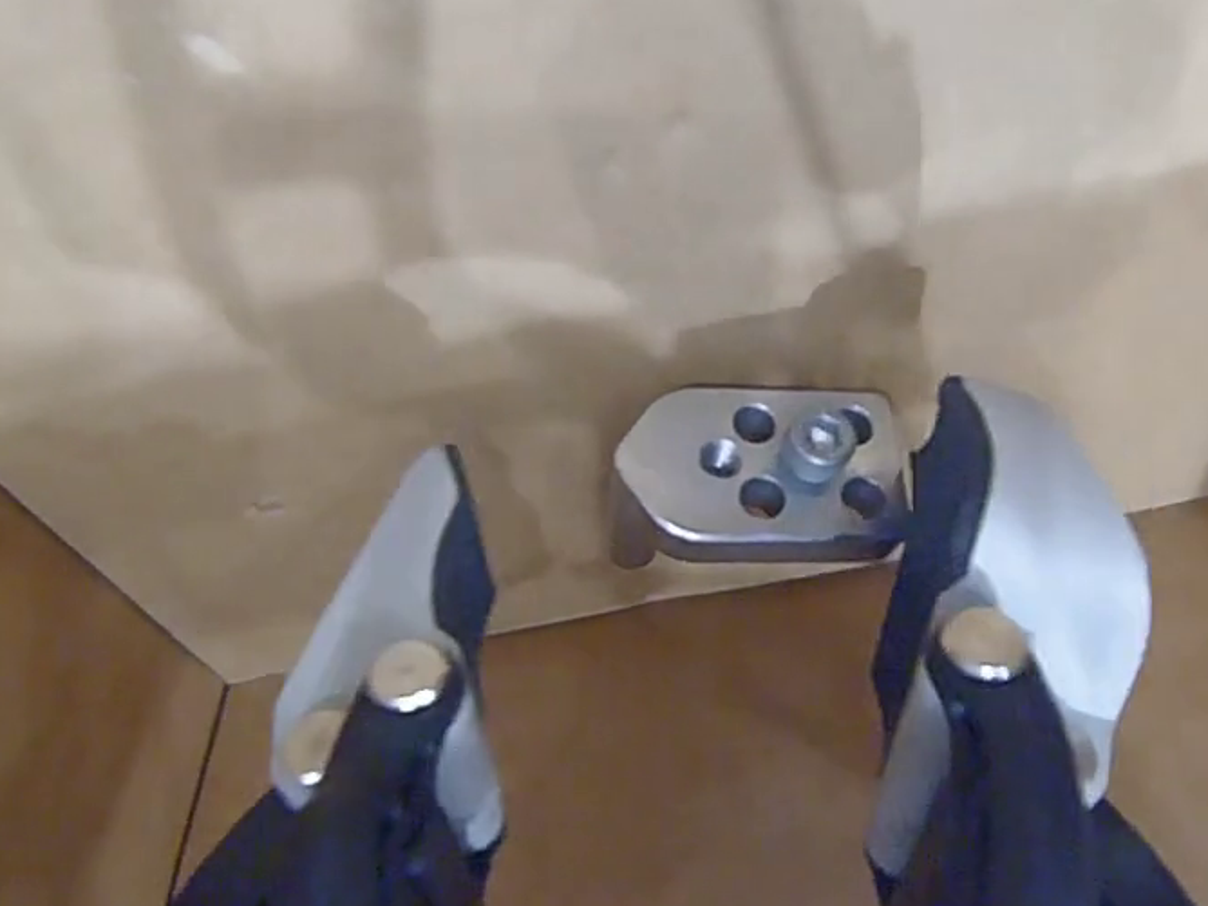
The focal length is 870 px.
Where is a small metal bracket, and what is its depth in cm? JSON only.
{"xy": [718, 471], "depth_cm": 12.8}
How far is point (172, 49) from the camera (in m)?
0.091
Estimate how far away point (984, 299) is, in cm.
12.4
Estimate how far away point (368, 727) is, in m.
0.082
